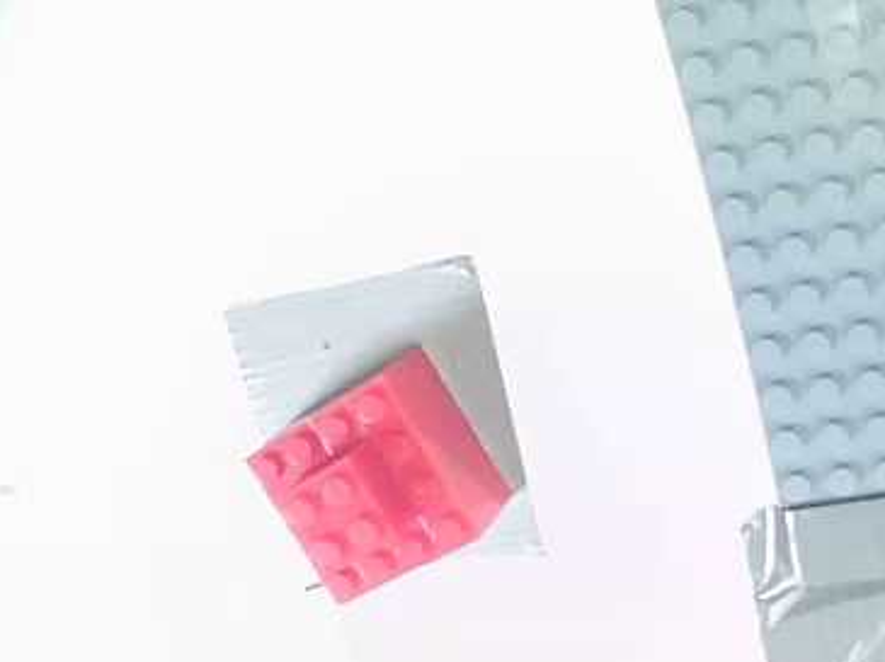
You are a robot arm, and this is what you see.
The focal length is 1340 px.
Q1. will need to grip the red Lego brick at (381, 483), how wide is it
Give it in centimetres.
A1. Probably around 3.6 centimetres.

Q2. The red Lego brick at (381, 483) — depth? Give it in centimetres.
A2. I'd say 22.1 centimetres.

